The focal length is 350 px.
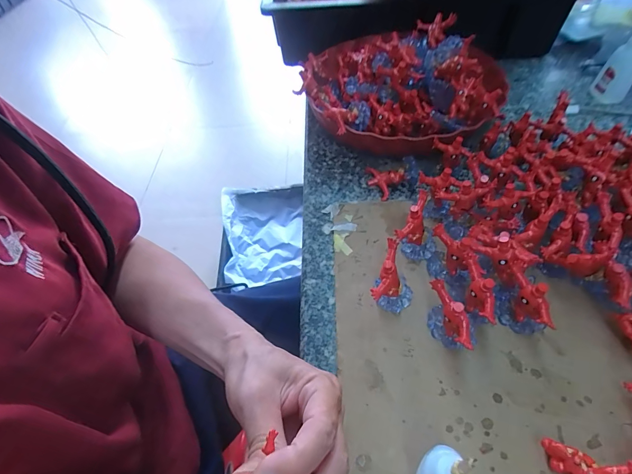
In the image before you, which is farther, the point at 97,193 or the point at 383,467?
the point at 97,193

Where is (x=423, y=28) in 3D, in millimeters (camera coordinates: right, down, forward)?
(133, -255, 430)

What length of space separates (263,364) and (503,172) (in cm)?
27.8

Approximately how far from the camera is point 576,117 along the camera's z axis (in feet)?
1.46

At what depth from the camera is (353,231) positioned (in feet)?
1.13

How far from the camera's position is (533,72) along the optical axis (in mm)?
513

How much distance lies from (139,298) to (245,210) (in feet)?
2.83

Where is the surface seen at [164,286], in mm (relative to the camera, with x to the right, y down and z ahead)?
(-134, 44, 307)

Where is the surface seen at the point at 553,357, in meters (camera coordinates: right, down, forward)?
(0.180, 0.091, 0.256)

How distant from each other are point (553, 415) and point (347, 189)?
269 millimetres

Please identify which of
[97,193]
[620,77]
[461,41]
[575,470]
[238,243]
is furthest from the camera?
[238,243]

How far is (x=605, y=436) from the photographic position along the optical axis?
0.723ft

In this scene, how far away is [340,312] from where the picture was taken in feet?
0.96

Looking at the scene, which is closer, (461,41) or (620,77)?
(461,41)

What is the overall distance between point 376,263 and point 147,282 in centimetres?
20.8

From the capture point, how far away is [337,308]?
11.69 inches

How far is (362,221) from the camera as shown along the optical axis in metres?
0.35

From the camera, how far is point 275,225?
1.13 metres

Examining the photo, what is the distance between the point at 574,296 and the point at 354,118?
0.27 meters

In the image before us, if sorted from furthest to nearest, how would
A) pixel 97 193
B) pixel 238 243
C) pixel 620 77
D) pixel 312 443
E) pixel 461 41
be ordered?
pixel 238 243 > pixel 620 77 > pixel 461 41 > pixel 97 193 > pixel 312 443

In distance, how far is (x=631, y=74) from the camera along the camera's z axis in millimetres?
433

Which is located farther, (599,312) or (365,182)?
(365,182)

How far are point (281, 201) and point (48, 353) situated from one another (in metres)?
1.00
